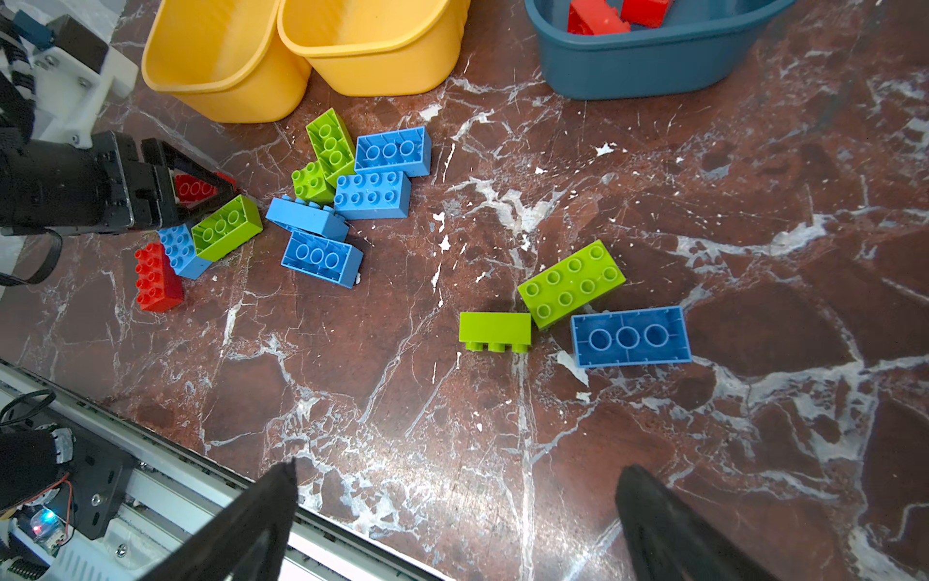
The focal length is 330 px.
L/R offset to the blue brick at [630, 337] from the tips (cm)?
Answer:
Right by 12 cm.
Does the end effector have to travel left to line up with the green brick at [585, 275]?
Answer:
No.
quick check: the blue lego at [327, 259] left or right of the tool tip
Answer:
Left.
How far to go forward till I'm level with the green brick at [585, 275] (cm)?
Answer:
About 14 cm.
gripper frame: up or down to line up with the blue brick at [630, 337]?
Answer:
Down.
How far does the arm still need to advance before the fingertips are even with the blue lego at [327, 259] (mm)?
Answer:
About 198 mm.
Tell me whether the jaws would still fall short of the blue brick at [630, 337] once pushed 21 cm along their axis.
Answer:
No.
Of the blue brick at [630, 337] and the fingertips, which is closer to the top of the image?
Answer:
The blue brick at [630, 337].
